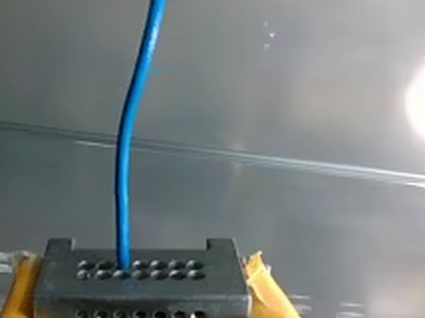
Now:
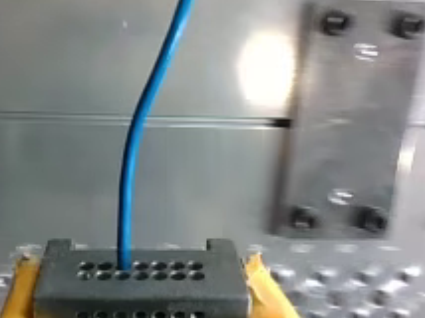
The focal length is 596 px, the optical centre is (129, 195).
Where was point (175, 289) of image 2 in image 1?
moved
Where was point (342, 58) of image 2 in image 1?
out of view
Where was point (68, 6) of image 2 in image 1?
out of view
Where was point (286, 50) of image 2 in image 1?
out of view
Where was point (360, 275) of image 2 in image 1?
out of view
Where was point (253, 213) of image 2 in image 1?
out of view
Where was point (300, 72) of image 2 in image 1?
out of view
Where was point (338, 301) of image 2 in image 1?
out of view
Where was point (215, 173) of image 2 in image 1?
out of view
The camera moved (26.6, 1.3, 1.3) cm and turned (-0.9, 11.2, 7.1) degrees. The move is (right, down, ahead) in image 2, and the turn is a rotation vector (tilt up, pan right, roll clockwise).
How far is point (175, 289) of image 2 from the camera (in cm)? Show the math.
Match in image 1: it moved, so can't triangulate
Depth ≈ 11.4 cm
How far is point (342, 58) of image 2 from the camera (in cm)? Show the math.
Match in image 1: out of view, so can't triangulate
Depth ≈ 23.9 cm
